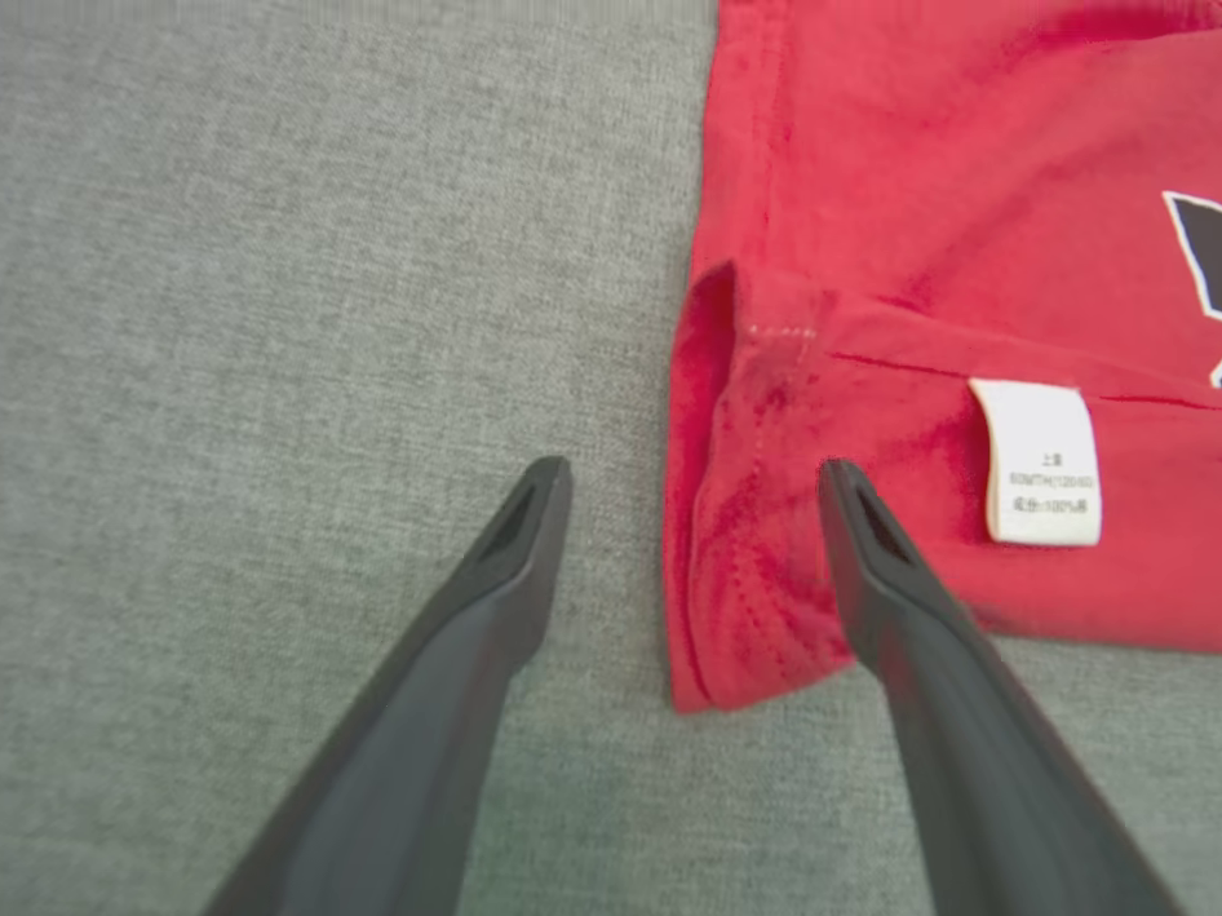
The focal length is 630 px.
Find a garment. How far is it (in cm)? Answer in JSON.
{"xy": [1127, 202], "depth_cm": 17.0}
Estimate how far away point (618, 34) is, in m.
0.14
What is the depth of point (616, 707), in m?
0.10
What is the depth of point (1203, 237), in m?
0.17
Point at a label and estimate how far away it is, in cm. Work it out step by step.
Pixel: (1046, 473)
Edge pixels: (1029, 382), (1048, 544)
Span in pixels = sqrt((1048 - 1029)**2 + (544 - 382)**2) = 163 px
Physical span ~ 3.3 cm
Distance from the camera = focal length * physical span / span in pixels = 630 * 3.3 / 163 = 12.8 cm
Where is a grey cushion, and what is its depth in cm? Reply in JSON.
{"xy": [265, 240], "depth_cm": 10.9}
